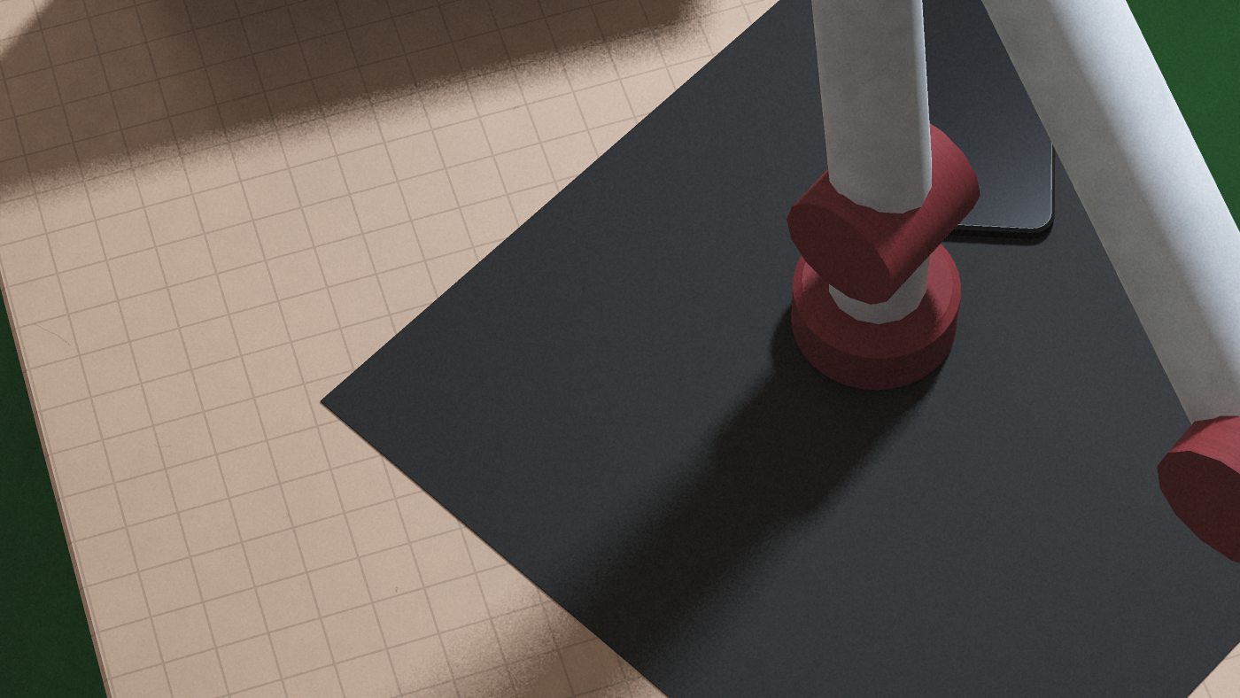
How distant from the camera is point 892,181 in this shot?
1.391 metres

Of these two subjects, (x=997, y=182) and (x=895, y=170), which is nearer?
(x=895, y=170)

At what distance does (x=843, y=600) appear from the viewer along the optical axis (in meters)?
1.447

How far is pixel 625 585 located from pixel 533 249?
0.181 metres

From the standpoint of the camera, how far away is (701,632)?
1.440m

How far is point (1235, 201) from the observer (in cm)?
257.6

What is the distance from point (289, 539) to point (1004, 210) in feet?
1.191

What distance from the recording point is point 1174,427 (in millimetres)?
1488

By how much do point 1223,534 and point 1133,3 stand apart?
5.110 feet

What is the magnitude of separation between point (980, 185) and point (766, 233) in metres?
0.102

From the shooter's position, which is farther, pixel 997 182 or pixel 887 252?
pixel 997 182

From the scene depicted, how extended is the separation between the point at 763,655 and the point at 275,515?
0.740 ft

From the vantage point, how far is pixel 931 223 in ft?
4.656

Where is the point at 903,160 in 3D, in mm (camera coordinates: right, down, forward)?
(118, -78, 1383)

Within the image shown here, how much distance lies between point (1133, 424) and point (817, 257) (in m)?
0.168

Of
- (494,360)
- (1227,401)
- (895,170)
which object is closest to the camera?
(1227,401)

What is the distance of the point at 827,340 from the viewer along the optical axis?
147.8 centimetres

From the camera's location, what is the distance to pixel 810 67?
1596 millimetres

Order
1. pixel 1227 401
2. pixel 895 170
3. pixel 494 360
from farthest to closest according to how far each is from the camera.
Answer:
pixel 494 360 > pixel 895 170 > pixel 1227 401

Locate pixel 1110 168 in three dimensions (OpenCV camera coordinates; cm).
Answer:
(16.8, -6.2, 114.4)

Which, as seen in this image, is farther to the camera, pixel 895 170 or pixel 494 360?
pixel 494 360

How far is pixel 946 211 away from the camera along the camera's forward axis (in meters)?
1.424

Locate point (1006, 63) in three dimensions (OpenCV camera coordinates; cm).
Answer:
(18.4, -13.6, 158.5)
